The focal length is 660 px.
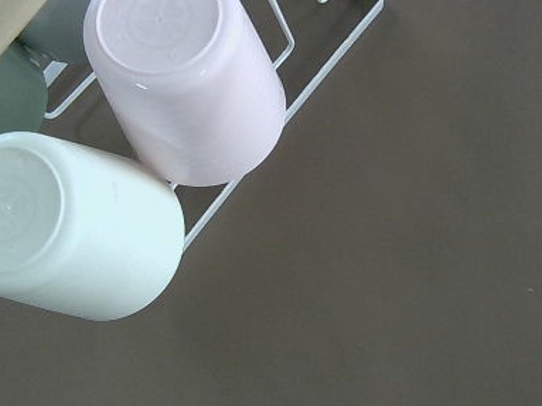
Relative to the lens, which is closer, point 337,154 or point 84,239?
point 84,239

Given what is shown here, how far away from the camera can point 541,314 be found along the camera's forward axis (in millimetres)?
363

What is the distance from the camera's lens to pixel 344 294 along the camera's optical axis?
0.378m

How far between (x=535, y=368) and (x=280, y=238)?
0.525 ft

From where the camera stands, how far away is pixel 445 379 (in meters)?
0.368

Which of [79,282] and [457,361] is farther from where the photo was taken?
[457,361]

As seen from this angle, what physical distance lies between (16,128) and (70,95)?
114 millimetres

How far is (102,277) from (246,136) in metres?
0.081

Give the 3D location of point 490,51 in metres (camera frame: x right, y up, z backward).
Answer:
(0.129, 0.089, -0.377)

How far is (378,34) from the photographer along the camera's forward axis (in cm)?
38.6

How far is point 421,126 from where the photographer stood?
0.379 m

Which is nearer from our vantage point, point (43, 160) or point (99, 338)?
point (43, 160)

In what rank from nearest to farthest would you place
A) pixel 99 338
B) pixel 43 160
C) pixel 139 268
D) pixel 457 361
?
1. pixel 43 160
2. pixel 139 268
3. pixel 457 361
4. pixel 99 338

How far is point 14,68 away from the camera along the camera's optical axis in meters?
0.294

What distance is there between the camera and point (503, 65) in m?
0.376

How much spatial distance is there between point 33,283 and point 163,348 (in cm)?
16.6

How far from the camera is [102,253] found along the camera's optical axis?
0.820 ft

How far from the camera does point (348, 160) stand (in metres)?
0.384

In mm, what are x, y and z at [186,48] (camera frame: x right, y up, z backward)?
(-30, 54, -230)

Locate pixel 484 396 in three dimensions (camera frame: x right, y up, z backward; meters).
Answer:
(0.119, -0.108, -0.364)

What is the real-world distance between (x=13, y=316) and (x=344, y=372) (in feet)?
0.649

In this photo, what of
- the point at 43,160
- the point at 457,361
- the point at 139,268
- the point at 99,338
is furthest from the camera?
the point at 99,338

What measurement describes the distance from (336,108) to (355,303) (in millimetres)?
115
